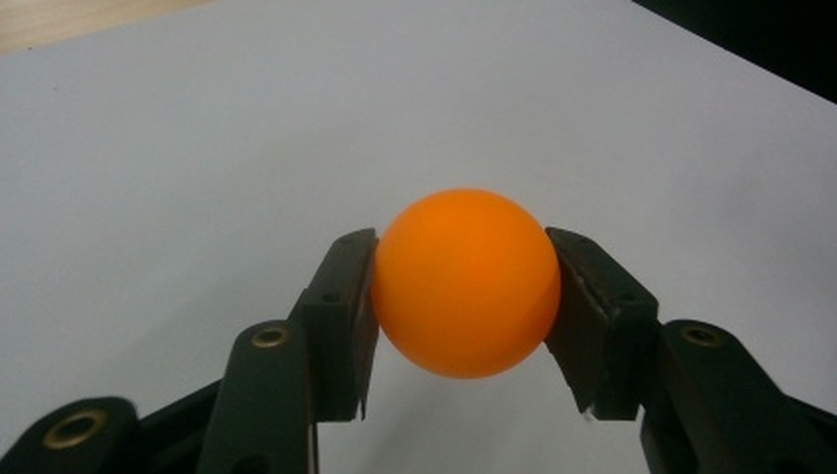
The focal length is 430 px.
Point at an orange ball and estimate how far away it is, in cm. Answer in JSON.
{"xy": [466, 279], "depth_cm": 6.7}
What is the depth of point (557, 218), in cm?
21.5
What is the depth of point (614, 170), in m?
0.24
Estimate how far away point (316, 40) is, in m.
0.26
